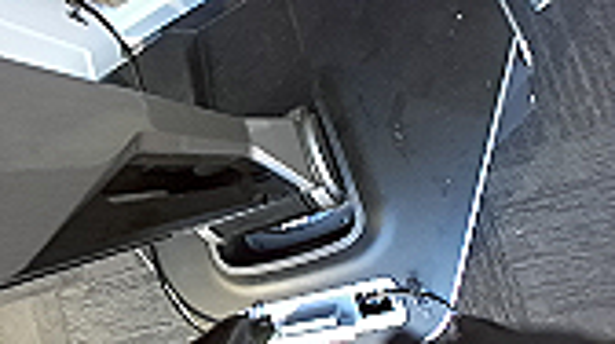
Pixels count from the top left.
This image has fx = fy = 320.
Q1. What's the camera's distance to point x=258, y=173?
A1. roughly 288 millimetres

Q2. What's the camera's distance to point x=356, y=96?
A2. roughly 416 millimetres

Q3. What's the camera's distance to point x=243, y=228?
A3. roughly 395 millimetres

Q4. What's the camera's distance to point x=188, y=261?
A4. roughly 488 millimetres

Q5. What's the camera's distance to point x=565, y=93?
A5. roughly 581 millimetres

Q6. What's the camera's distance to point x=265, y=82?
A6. roughly 500 millimetres

